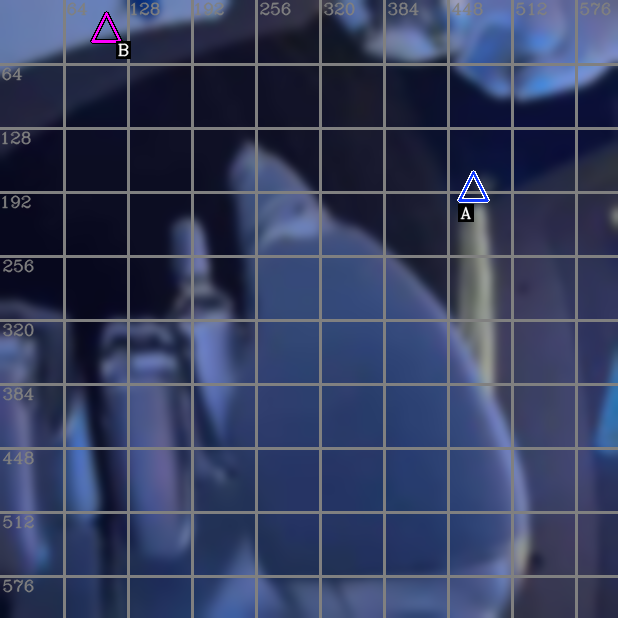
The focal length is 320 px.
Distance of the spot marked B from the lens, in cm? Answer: 17.0 cm
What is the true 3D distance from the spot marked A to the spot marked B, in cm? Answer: 279.1 cm
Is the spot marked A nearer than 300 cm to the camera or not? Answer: Yes
